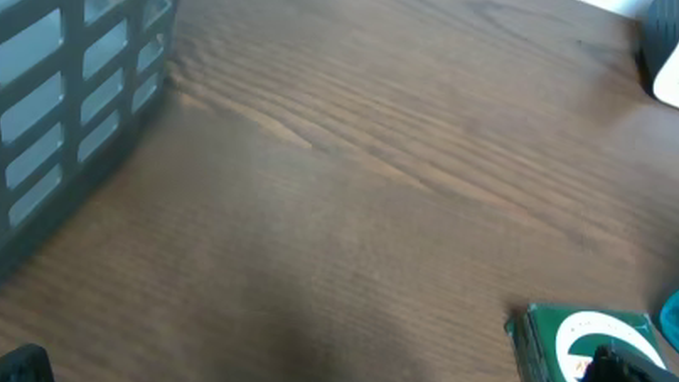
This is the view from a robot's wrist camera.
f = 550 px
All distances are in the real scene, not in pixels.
Operator: Give an estimate of the distance between pixel (550, 350) and pixel (482, 320).
Robot: 3.8 cm.
Operator: Depth-wise, which is further back, pixel (256, 10) or pixel (482, 320)?
Robot: Pixel (256, 10).
Operator: Please determine how far apart pixel (556, 71) and pixel (285, 248) are.
Robot: 30.8 cm.
Operator: Camera-to-pixel (556, 71) range?
Robot: 46.0 cm.
Operator: hey which is further back, pixel (260, 271) or pixel (531, 194)
Robot: Pixel (531, 194).
Operator: From this vantage point, how far off is pixel (550, 350)?
Robot: 24.5 cm.
